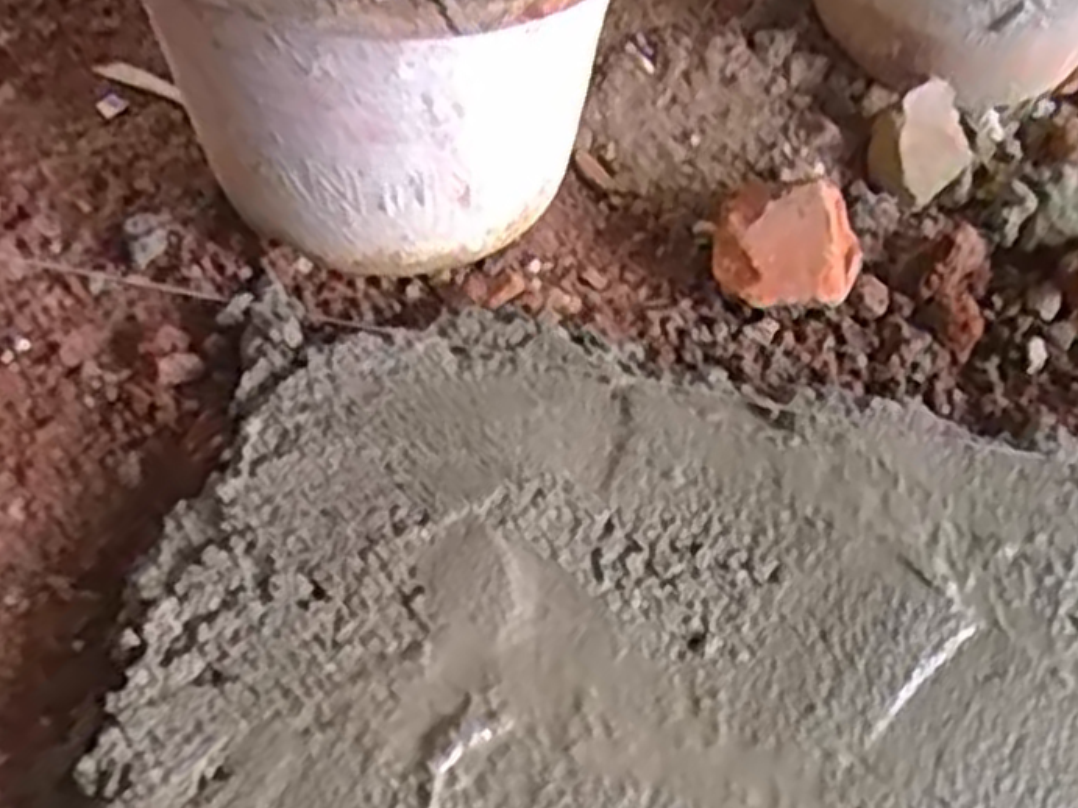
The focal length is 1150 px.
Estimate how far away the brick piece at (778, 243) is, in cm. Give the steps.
Edge pixels: (711, 253), (862, 253)
True size ≈ 8.5 cm
Apparent size = 862 - 711 = 151 px
Depth = focal length · true size / apparent size = 1150 · 8.5 / 151 = 64.7 cm
